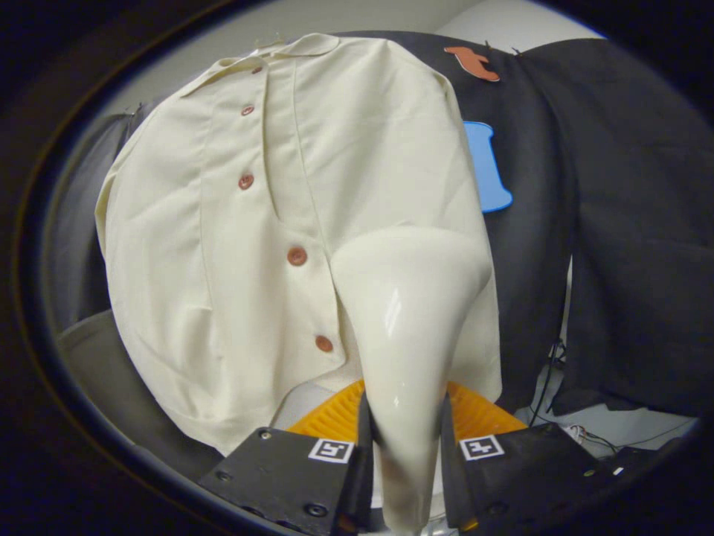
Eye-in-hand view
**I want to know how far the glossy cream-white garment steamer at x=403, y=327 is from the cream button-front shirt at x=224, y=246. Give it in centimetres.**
15 centimetres

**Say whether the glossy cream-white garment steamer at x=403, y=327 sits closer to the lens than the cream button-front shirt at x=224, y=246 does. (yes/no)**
Yes

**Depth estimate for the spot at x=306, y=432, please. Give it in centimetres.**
8 centimetres

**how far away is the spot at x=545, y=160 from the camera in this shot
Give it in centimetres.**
52 centimetres

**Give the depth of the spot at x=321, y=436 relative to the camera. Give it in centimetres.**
7 centimetres

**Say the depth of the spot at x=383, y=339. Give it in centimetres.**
11 centimetres

